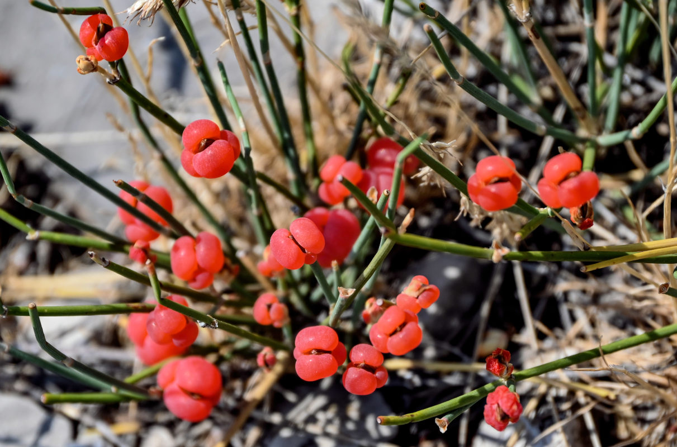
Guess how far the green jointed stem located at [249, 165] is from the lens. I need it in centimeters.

11.1 cm.

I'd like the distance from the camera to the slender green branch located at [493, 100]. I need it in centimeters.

10.7 cm.

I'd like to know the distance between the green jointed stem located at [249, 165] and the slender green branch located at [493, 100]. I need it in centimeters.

3.4 cm.

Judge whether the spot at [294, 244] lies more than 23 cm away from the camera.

No.

